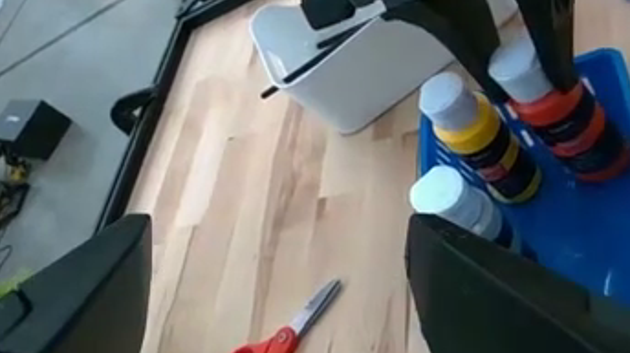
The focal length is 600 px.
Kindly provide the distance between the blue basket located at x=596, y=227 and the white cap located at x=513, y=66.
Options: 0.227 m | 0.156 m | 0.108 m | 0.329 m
0.108 m
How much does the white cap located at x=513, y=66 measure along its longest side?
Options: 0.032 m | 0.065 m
0.032 m
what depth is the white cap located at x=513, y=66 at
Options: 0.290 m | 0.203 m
0.290 m
